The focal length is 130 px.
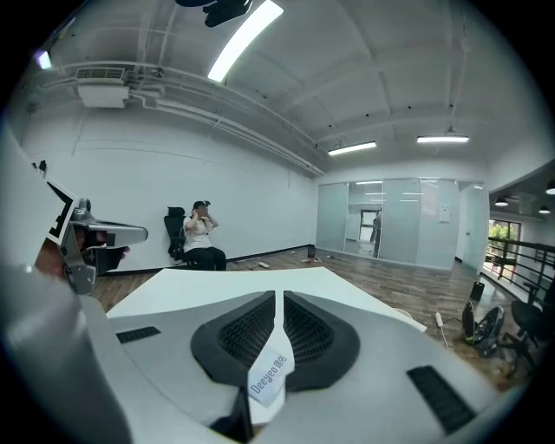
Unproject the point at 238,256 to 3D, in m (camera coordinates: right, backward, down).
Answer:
(-0.895, -2.890, 0.704)

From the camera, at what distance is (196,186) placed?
84.18 inches

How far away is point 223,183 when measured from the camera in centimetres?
250.4

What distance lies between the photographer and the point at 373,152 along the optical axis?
323.2 cm

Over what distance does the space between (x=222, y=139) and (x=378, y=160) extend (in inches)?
169.77

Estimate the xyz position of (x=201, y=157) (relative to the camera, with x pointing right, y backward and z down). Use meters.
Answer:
(-1.462, -2.130, -1.311)

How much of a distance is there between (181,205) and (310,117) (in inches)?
144.42

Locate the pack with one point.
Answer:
(269,375)

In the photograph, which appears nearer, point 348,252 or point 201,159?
point 201,159

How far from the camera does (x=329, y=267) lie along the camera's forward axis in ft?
9.16

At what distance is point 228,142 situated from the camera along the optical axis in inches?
97.18

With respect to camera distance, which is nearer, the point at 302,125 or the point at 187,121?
the point at 187,121

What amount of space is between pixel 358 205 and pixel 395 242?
1.57 meters

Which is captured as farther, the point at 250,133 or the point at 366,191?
the point at 366,191

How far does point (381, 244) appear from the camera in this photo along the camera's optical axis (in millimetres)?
3171

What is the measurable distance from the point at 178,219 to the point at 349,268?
139.52 inches

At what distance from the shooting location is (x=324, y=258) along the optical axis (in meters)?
3.44

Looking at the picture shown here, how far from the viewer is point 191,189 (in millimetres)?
2074
